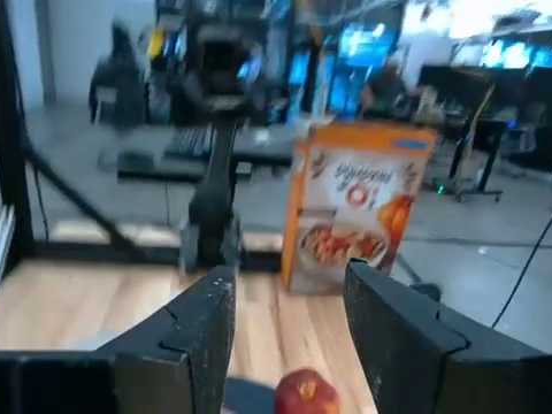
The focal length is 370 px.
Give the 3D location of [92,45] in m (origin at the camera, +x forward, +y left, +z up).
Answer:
(4.799, 2.431, 2.142)

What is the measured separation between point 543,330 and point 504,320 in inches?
7.85

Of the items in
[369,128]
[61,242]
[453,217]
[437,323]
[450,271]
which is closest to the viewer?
[437,323]

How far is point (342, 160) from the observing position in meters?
0.624

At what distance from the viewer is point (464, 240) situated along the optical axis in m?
3.227

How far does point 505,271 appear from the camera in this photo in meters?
2.799

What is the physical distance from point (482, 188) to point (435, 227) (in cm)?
141.6

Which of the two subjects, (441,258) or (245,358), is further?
(441,258)

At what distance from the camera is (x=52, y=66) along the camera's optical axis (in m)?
4.883

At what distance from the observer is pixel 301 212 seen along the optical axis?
656 mm

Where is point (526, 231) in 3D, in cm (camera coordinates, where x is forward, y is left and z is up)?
(360.3, -236.7, -23.4)

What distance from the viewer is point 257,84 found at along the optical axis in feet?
1.583

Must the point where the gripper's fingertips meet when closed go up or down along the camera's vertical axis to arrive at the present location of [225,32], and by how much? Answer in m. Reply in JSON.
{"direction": "up", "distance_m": 0.241}

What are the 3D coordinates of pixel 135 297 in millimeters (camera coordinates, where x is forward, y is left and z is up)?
(643, 249, -159)

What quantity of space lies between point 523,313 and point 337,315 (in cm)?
221.4

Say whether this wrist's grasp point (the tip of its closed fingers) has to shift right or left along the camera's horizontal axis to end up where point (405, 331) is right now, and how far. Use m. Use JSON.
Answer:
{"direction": "right", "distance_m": 0.020}

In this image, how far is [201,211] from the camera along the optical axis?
712 millimetres

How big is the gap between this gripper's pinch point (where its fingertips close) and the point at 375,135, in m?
0.537

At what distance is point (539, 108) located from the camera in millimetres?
4906

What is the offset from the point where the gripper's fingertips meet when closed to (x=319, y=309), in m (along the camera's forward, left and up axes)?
(0.570, -0.072, -0.168)

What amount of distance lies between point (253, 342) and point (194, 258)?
0.721 ft

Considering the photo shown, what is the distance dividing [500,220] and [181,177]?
12.204 feet

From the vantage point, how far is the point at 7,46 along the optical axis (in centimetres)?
56.2

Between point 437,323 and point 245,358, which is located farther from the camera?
point 245,358

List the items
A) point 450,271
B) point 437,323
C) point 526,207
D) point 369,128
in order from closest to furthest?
point 437,323, point 369,128, point 450,271, point 526,207

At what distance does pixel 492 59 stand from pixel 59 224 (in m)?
5.150

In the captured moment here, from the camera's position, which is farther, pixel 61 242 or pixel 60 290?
pixel 61 242
